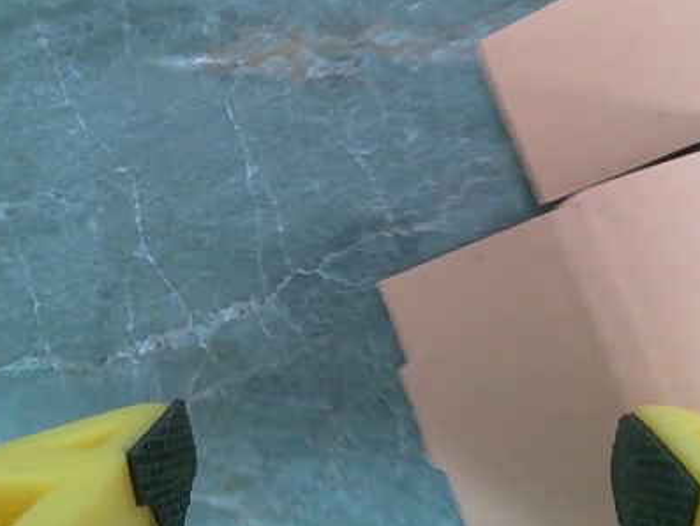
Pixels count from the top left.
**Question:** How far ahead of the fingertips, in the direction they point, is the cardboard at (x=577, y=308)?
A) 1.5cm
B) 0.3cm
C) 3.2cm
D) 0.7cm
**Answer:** C)

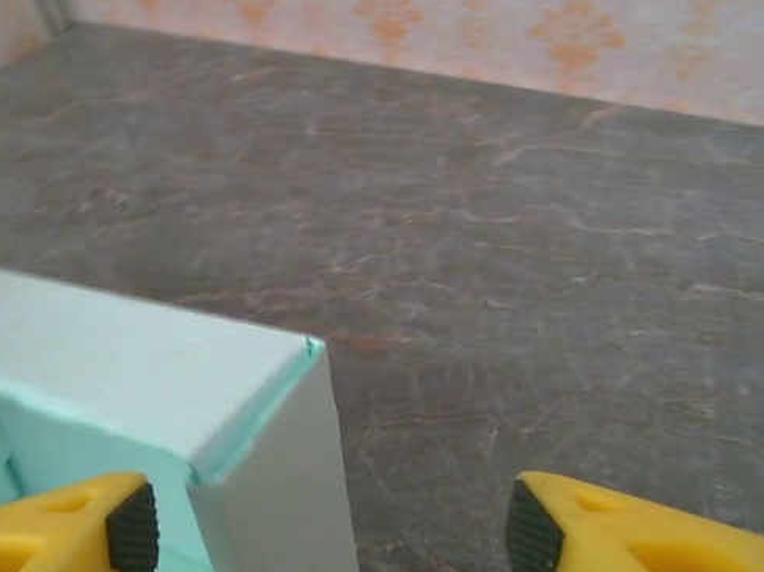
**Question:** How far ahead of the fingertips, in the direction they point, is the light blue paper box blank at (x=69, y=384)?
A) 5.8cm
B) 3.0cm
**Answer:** B)

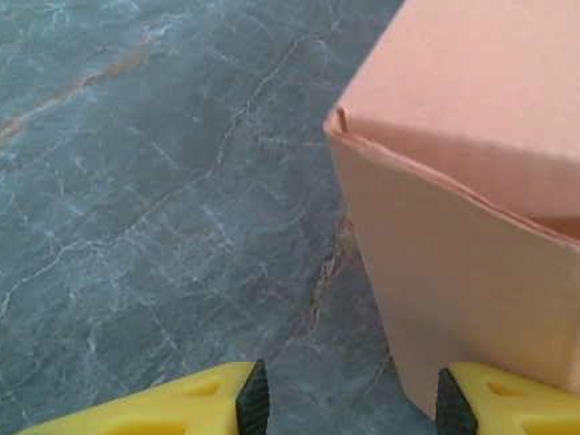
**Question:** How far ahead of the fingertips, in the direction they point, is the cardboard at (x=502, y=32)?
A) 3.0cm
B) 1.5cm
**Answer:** B)

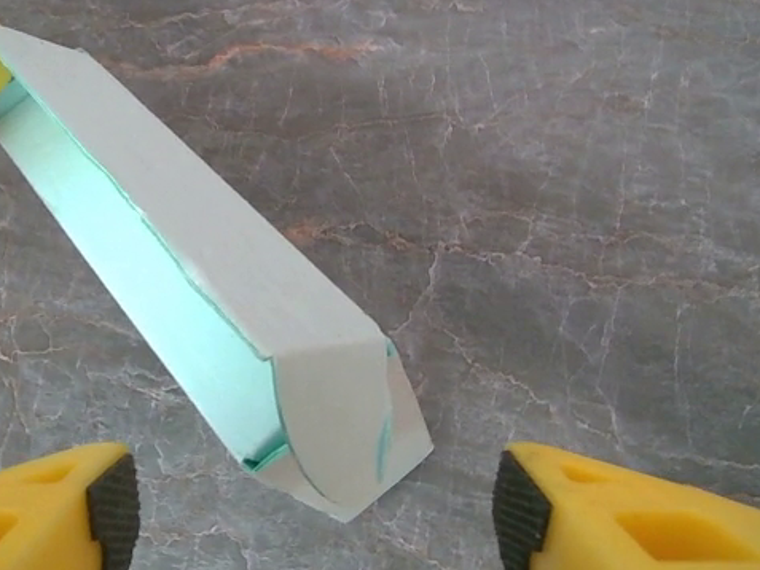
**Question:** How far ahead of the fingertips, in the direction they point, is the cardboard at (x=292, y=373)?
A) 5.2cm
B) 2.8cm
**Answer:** B)

